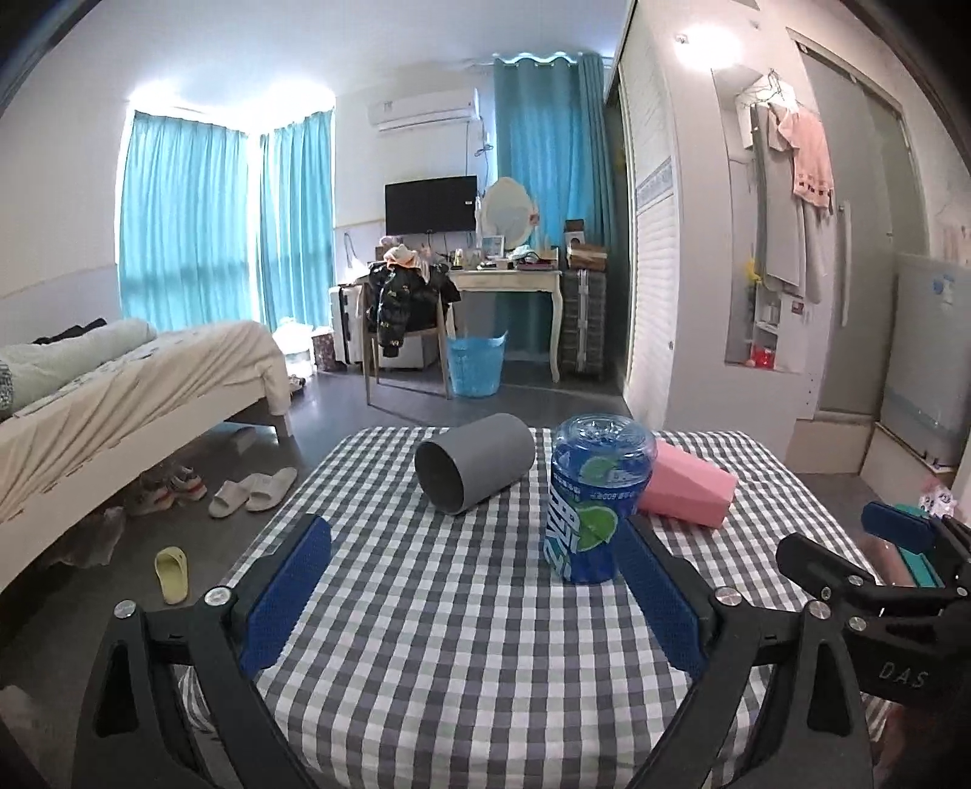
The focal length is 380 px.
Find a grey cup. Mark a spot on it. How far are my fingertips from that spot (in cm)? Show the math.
Where the fingertips would meet: pixel (471, 513), depth ~ 13.1 cm
Grey cup: pixel (474, 462), depth ~ 31.2 cm
Forward = object depth - fingertip depth = 31.2 - 13.1 = 18.1 cm
Right of the fingertips ~ 0.2 cm
Down from the fingertips ~ 0.4 cm
Total distance = sqrt(forward**2 + right**2 + down**2) = sqrt(18.1**2 + 0.2**2 + 0.4**2) = 18.1 cm
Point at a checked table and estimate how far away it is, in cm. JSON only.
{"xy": [462, 638], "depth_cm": 20.7}
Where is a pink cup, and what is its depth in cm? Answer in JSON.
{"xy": [686, 489], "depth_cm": 27.7}
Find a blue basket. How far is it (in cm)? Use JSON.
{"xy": [477, 365], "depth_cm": 206.7}
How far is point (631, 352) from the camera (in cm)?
190.7
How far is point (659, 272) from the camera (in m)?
1.279
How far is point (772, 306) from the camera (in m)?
0.957
